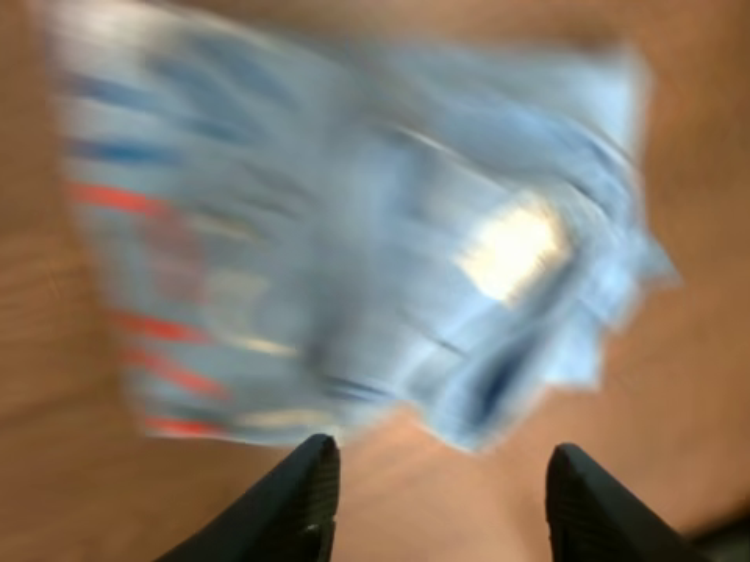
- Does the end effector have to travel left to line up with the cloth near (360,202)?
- yes
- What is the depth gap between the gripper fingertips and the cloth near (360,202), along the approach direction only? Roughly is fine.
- Estimated 158 mm.
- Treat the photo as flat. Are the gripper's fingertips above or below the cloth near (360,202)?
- The gripper's fingertips appear below the cloth near (360,202) in the photo.
